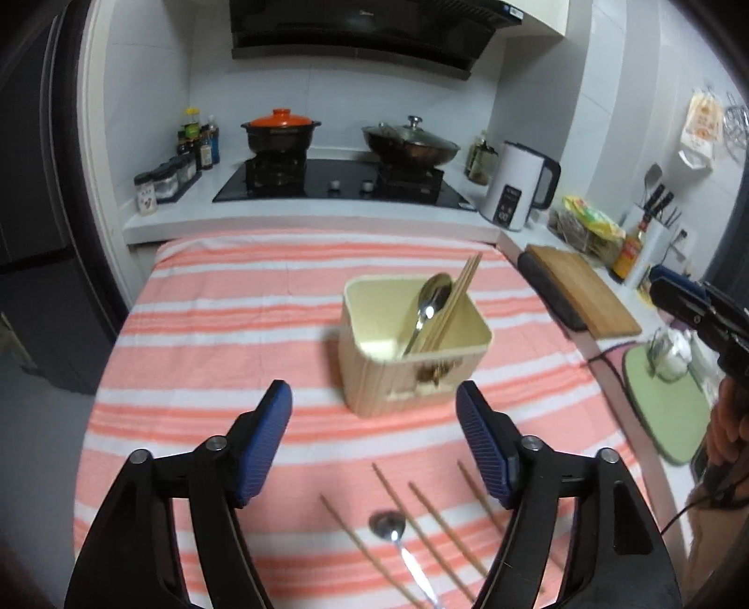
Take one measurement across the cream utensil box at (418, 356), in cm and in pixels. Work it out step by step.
True span ≈ 17.2 cm
Opposite edges: (402, 275), (428, 404)
Span in pixels = √((428 - 402)² + (404 - 275)²) = 132 px
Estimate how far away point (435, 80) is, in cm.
90.3
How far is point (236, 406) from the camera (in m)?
0.332
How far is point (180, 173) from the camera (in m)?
0.660
